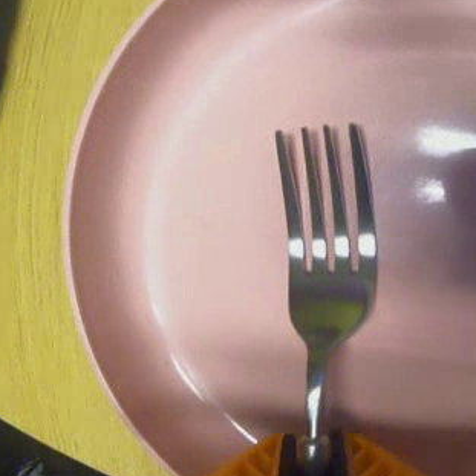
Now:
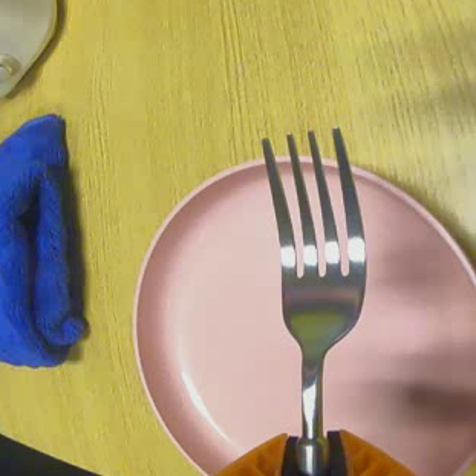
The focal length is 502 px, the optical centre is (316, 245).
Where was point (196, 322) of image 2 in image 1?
[194, 167]
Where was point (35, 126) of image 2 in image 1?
out of view
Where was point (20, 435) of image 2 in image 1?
out of view
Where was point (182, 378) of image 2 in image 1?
[140, 272]
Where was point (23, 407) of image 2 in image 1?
out of view
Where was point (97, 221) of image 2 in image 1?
[48, 0]
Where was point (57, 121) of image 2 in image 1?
out of view
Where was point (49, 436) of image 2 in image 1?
out of view
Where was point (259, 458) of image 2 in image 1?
on the gripper
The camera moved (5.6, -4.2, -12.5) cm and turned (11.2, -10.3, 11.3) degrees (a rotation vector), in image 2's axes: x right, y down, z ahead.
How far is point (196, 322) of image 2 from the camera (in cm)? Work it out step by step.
Match in image 1: (194, 167)
Lens distortion: too large to triangulate
Depth ≈ 27.1 cm
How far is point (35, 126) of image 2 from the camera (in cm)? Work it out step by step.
Match in image 1: out of view, so can't triangulate
Depth ≈ 33.9 cm
